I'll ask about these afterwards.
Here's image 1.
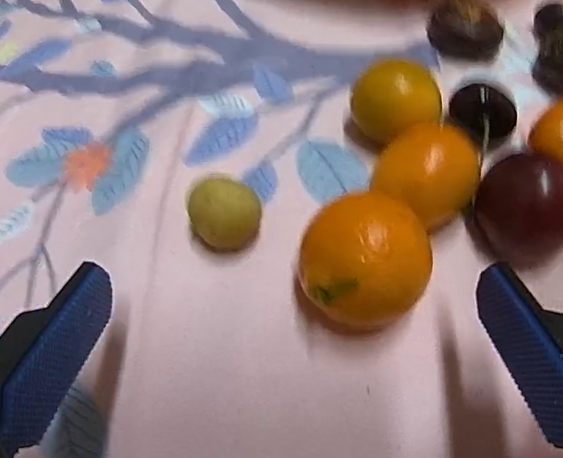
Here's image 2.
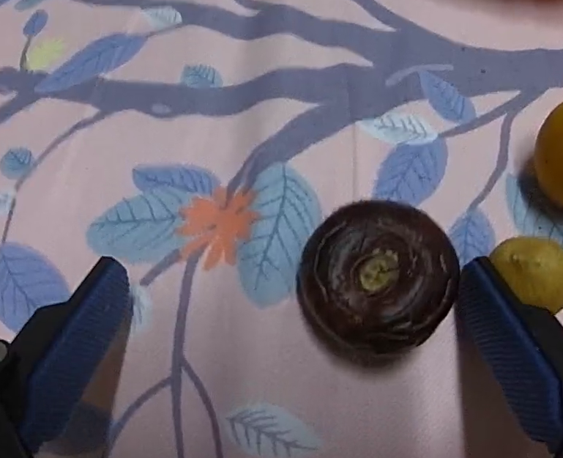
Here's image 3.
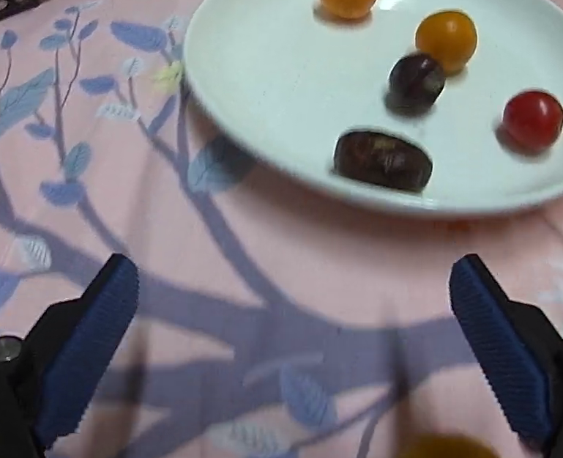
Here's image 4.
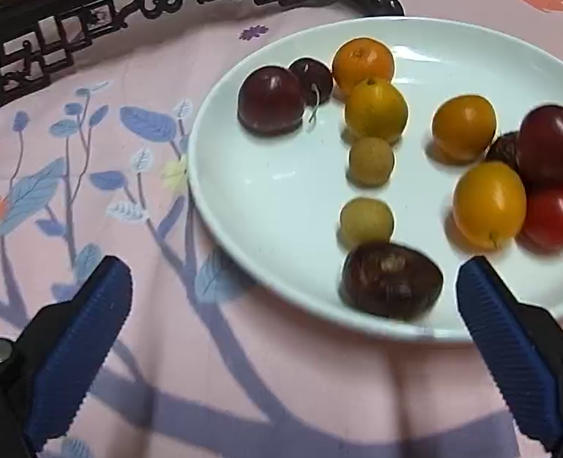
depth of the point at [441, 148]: 23.5 centimetres
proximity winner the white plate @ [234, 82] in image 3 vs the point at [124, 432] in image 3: The point at [124, 432] in image 3
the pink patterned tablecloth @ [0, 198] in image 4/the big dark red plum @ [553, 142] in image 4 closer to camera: The big dark red plum
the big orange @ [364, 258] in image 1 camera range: 11.9 centimetres
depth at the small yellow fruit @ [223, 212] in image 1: 14.9 centimetres
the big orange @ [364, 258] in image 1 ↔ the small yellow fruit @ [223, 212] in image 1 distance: 5.2 centimetres
